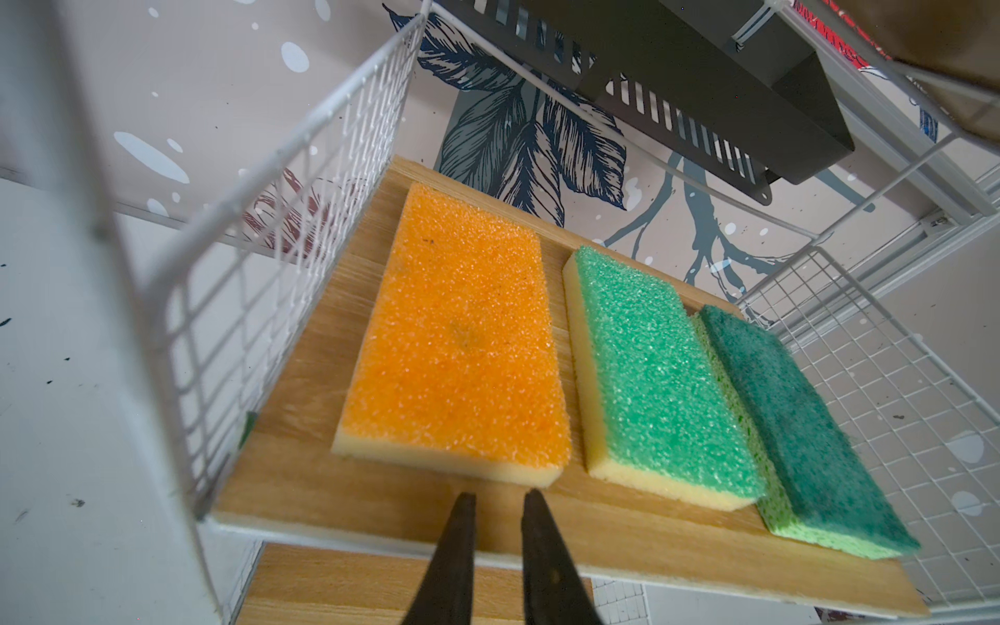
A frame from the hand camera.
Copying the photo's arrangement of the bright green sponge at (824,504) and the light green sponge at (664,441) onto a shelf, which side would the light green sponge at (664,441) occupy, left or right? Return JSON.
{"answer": "left"}
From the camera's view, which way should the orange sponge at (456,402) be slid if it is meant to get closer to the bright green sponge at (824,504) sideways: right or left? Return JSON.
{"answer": "right"}
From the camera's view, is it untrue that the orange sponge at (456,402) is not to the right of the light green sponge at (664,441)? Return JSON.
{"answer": "no"}
